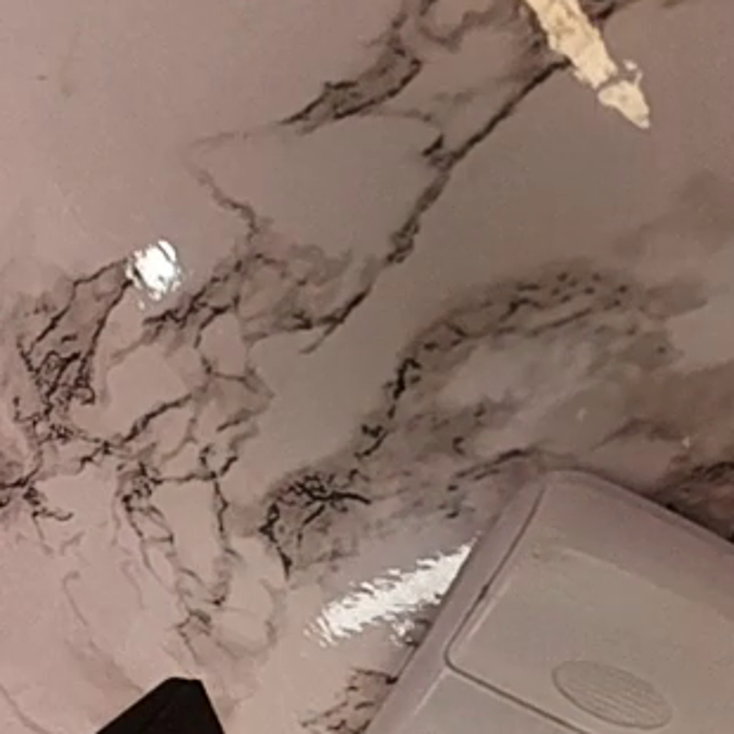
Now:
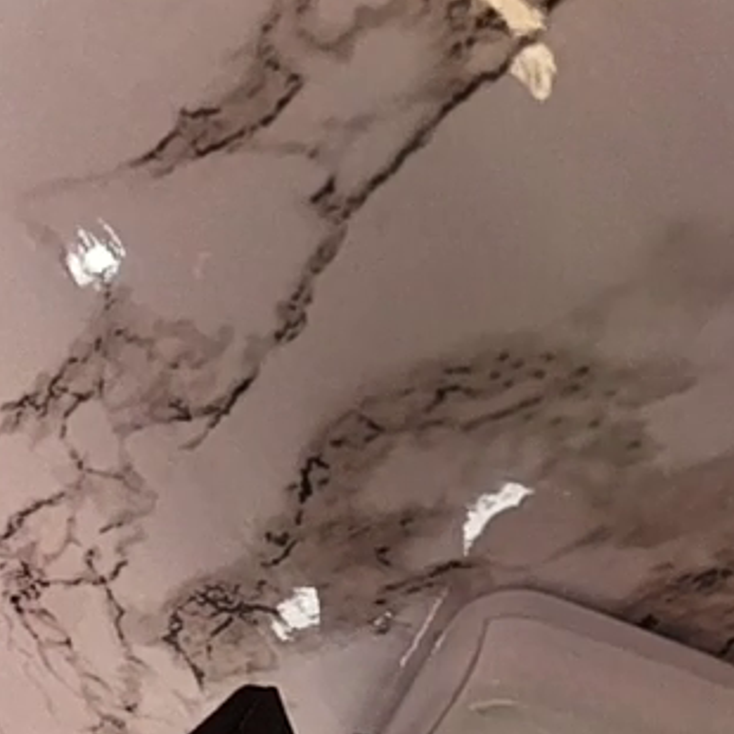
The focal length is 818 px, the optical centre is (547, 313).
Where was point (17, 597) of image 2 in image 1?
[129, 497]
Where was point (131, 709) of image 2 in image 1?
[219, 602]
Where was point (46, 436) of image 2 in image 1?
[181, 346]
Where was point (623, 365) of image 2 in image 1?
[653, 286]
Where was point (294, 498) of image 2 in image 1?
[390, 394]
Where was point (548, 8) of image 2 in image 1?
[603, 17]
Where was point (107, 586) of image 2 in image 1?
[216, 480]
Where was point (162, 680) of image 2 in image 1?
[252, 571]
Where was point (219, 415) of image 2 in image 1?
[334, 324]
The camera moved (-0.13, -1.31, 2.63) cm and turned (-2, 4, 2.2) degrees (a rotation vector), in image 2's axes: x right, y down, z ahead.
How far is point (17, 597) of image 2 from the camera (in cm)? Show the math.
In image 1: (129, 497)
Lens distortion: too large to triangulate
Depth by eye: about 10.9 cm
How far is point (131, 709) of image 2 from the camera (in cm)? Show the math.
In image 1: (219, 602)
Lens distortion: too large to triangulate
Depth by eye: about 11.5 cm
